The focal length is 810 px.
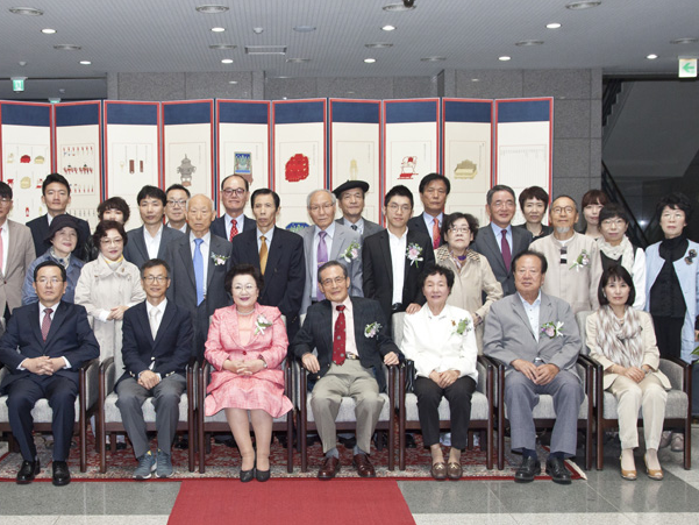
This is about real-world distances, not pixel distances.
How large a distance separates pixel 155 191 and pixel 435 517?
116 inches

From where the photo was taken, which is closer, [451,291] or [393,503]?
[393,503]

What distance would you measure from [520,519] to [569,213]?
2.31 meters

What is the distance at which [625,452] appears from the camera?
4.87 meters

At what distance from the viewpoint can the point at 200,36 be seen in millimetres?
9010

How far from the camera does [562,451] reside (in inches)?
189

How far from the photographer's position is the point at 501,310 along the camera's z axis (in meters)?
5.14

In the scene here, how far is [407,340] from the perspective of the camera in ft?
16.6

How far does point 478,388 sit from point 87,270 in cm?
264

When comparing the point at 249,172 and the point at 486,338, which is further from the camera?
the point at 249,172

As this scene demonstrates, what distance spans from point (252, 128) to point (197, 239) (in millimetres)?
2691

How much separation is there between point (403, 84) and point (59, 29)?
16.8ft

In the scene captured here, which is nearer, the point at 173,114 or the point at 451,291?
the point at 451,291

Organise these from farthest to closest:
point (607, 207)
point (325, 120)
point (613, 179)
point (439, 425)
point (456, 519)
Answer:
point (613, 179) → point (325, 120) → point (607, 207) → point (439, 425) → point (456, 519)

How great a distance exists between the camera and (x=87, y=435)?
16.7 feet

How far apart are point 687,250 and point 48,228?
4.69m

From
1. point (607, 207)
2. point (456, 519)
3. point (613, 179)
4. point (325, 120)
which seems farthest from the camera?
point (613, 179)

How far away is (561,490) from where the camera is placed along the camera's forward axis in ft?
15.1

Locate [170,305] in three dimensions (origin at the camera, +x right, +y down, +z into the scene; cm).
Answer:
(-112, 27, 496)

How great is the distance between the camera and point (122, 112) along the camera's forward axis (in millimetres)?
7809

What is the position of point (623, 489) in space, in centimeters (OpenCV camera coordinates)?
(154, 128, 464)

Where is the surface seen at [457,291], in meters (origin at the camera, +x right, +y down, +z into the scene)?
(0.71, 0.19, 5.42)

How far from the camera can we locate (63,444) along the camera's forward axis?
4.56 m
